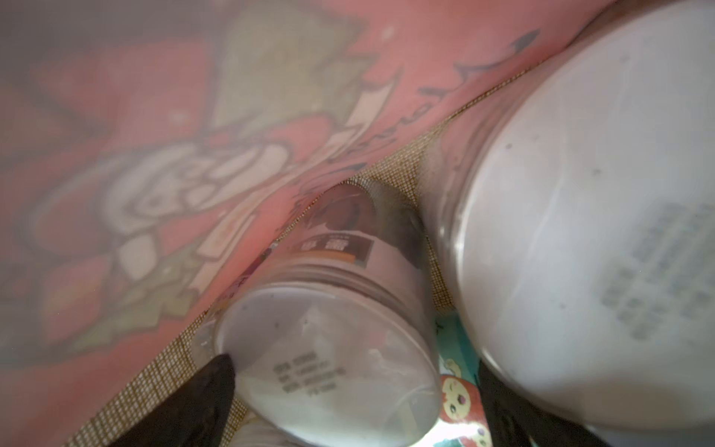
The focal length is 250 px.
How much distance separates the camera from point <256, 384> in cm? 9.1
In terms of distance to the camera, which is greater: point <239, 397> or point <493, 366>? point <239, 397>
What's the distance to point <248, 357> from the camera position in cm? 8.7
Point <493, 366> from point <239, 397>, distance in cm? 9.3
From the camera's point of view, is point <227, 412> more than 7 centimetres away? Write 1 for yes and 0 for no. 1
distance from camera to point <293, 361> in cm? 8.3
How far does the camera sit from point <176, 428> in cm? 6.6
